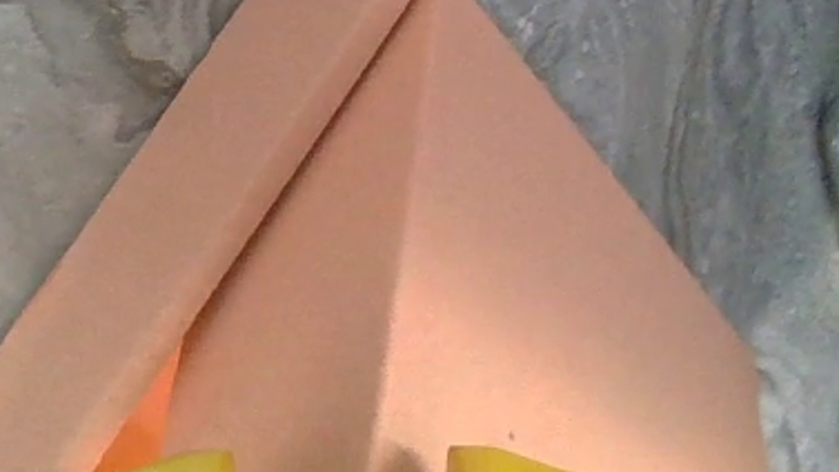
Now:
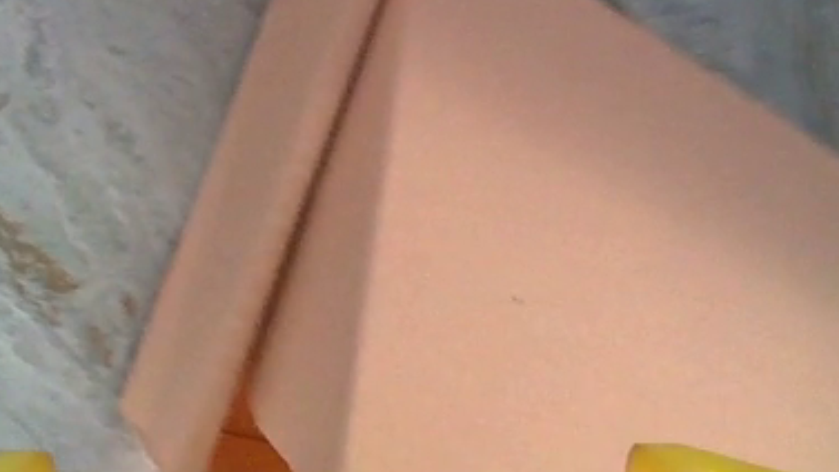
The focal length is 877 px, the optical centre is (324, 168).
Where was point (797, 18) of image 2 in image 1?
[673, 120]
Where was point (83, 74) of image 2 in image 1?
out of view
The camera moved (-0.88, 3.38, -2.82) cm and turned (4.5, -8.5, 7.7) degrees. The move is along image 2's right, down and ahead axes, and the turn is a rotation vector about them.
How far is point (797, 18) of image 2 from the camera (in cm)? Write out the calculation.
In image 1: (673, 120)
Lens distortion: small
Without the rotation = (673, 120) rotated by (-4.5, 8.5, -7.7) degrees = (827, 129)
Disparity in y = 129 - 18 = 111 px
Pixels from centre = 129 - 168 = -39 px
Depth = (focal length * move down - pixels from centre * move ahead) / disparity = (877 * 3.38 - (-39) * (-2.82)) / 111 = (2964.26 - 109.98) / 111 = 2854.28 / 111 = 25.7 cm
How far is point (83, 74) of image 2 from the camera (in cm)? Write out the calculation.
In image 1: out of view, so can't triangulate
Depth ≈ 16.4 cm
